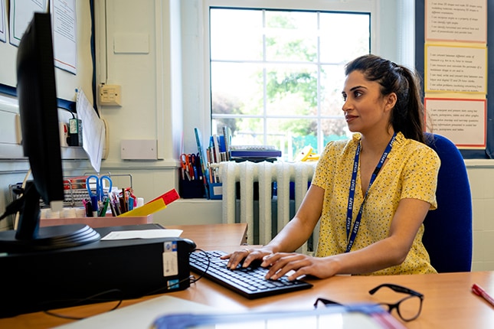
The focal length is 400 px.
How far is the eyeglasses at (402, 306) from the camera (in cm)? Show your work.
Edge pixels: (317, 298), (420, 314)
Real size ≈ 17.7 cm
Size in the image = √((420 − 317)² + (314 − 298)²) = 104 px
Depth = focal length × real size / size in the image = 400 × 17.7 / 104 = 68.1 cm
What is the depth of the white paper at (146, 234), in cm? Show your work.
Edge pixels: (104, 236), (182, 232)
Real size ≈ 16.7 cm
Size in the image = √((182 − 104)² + (236 − 232)²) = 78 px
Depth = focal length × real size / size in the image = 400 × 16.7 / 78 = 85.6 cm
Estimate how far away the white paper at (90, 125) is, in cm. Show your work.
Edge pixels: (81, 89), (96, 172)
Real size ≈ 38.6 cm
Size in the image = √((96 − 81)² + (172 − 89)²) = 84 px
Depth = focal length × real size / size in the image = 400 × 38.6 / 84 = 183.8 cm
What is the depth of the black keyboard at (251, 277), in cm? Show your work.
Edge pixels: (195, 251), (303, 289)
Real size ≈ 23.4 cm
Size in the image = √((303 − 195)² + (289 − 251)²) = 114 px
Depth = focal length × real size / size in the image = 400 × 23.4 / 114 = 82.1 cm
